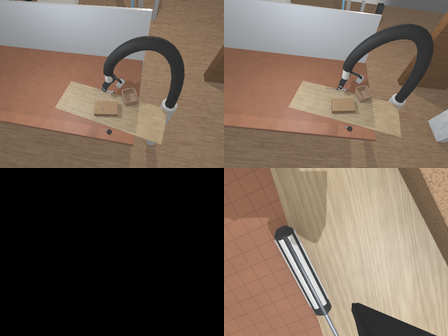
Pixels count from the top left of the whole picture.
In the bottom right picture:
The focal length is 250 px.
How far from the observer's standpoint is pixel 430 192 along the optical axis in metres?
0.135

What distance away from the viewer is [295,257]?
0.527ft

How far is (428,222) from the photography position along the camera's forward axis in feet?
0.558

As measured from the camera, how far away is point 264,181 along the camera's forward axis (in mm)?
152

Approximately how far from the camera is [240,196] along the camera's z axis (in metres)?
0.154

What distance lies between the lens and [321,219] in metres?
0.167

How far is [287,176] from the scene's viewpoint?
0.498 ft

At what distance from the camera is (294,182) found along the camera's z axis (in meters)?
0.154

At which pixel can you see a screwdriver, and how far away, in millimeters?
(305, 275), 167 millimeters

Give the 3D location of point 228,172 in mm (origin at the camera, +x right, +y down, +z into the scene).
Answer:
(-67, -50, 146)
